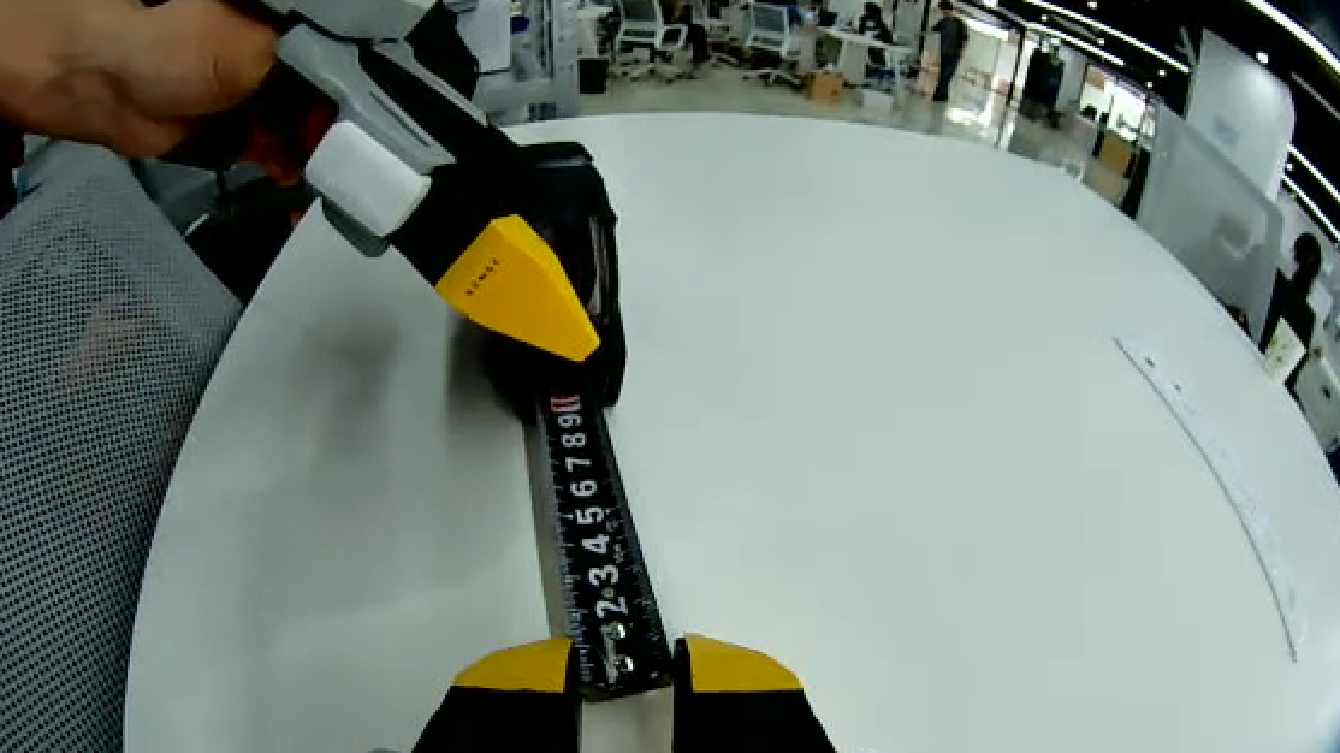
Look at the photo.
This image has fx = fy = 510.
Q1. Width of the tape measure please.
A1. ~21 mm

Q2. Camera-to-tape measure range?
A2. ~119 mm

